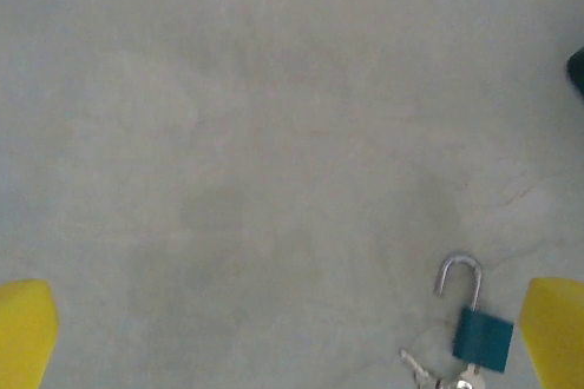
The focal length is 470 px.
the move, not forward, that aims the claw at the silvery key at 440,388? I need it in centimetres. Roughly is fine. Answer: 8 cm right and 14 cm down in the tool frame.
Project the fingertip-to-silvery key at 440,388 vector onto the approach axis: how long is it? I need it in centimetres. Roughly is fine. Answer: About 8 cm.
